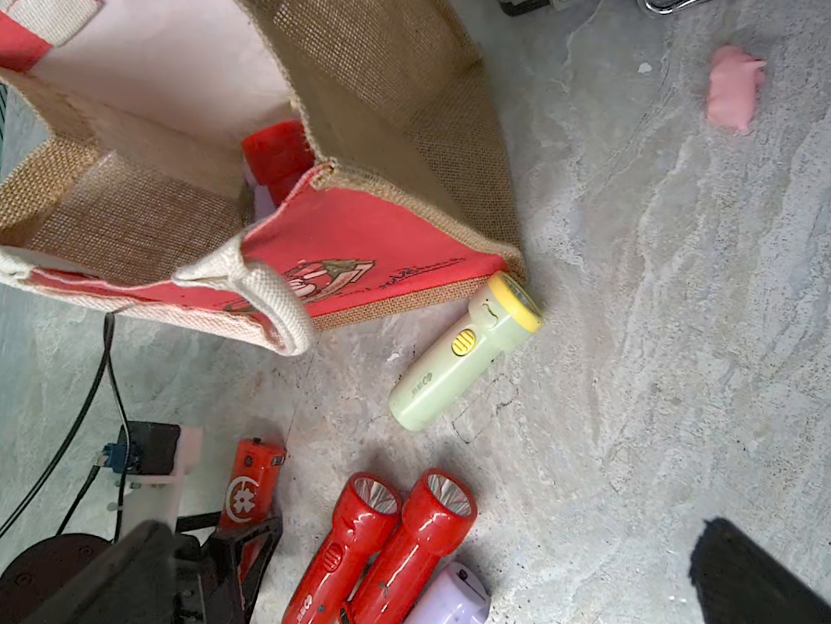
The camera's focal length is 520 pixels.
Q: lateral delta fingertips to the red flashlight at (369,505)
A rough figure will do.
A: Approximately 4 centimeters left.
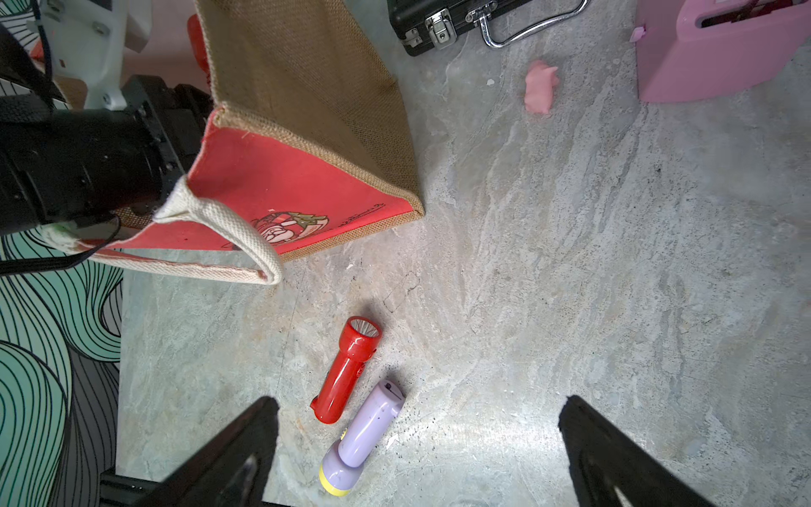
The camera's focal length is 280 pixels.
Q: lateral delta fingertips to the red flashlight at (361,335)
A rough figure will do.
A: Approximately 6 centimeters left.
